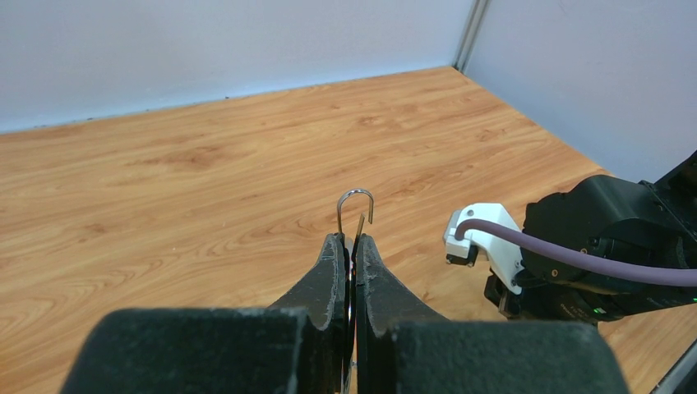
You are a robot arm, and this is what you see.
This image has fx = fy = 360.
Camera distance of the spot at pixel <68, 138> (cm)?
52.6 cm.

From this vantage point, how far off is the spot at pixel <579, 197> (cm)?
21.0 cm.

Judging from the image, how far is the spot at pixel <495, 156> from the spot at pixel <112, 32> (cm)?
65.8 cm.

What's the distance from my viewpoint to the spot at pixel <172, 350> (cm)?
3.1 cm.

Which is at a greater distance from the camera, the spot at pixel <680, 205> or the spot at pixel <495, 156>?
The spot at pixel <495, 156>.

closer to camera: the spot at pixel <112, 32> or the spot at pixel <583, 121>?
The spot at pixel <112, 32>.

From the spot at pixel <172, 350>, how far is the spot at pixel <68, 138> (cm)?
65.4 cm.

distance from the spot at pixel <680, 205> to the spot at pixel <583, 121> (cm)?
64.3 cm.

